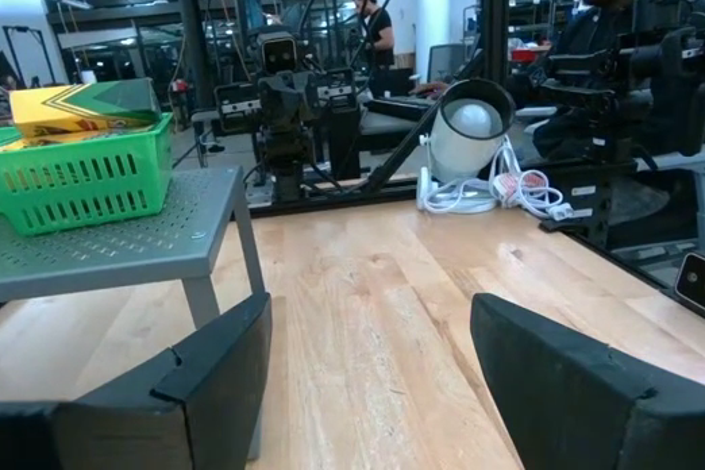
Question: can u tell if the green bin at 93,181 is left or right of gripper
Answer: Left, I think.

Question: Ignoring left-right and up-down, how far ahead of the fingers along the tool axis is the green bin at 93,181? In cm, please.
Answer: 17.7cm from the fingertips.

